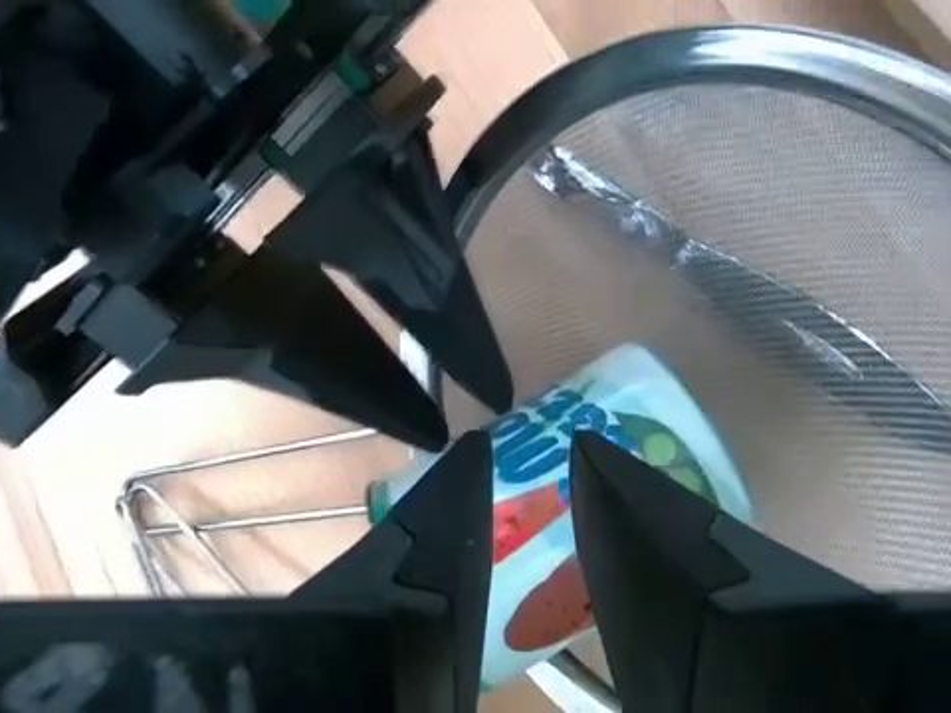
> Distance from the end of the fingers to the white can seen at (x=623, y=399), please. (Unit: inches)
about 2.1 in
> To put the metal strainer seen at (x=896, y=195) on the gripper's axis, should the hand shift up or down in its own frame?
up
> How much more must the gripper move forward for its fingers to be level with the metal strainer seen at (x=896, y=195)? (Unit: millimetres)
about 76 mm
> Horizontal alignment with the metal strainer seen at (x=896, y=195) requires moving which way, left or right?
right
